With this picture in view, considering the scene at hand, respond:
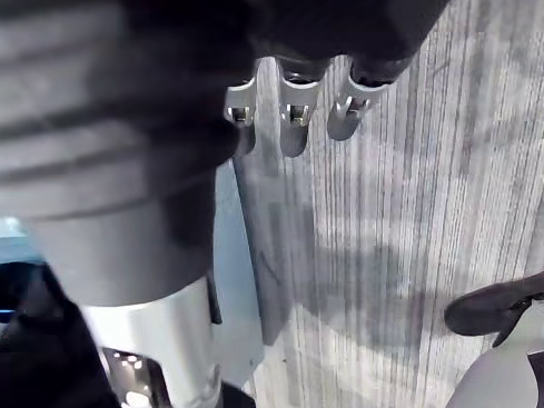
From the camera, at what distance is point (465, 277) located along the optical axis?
0.500 meters

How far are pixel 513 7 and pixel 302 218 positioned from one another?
355 mm

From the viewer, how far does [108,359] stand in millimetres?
68

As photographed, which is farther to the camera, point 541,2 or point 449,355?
point 449,355

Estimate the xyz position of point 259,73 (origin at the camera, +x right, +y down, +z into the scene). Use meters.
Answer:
(-0.019, -0.190, 0.520)

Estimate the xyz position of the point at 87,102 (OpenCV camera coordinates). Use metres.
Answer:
(-0.026, -0.014, 0.048)

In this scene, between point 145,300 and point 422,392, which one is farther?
point 422,392

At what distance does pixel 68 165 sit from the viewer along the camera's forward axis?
4.8 cm

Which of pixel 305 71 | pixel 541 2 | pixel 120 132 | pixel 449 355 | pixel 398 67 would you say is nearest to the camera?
pixel 120 132

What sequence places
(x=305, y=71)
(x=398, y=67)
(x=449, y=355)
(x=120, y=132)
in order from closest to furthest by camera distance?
(x=120, y=132) < (x=398, y=67) < (x=305, y=71) < (x=449, y=355)

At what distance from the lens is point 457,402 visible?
0.269 meters

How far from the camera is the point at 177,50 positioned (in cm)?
5.2

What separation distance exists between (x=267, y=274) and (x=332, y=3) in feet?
1.931

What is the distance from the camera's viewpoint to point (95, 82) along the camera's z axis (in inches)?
1.87

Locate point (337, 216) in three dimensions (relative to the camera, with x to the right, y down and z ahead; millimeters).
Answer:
(103, 20, 544)

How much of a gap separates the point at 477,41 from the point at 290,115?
360 millimetres

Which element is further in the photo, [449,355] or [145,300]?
[449,355]

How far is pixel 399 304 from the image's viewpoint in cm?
55.0

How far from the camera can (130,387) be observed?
2.77 inches

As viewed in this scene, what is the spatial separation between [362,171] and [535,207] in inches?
8.42

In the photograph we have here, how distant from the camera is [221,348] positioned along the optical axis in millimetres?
612

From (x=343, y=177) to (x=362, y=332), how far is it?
286mm

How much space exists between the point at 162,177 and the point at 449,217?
1.648 feet
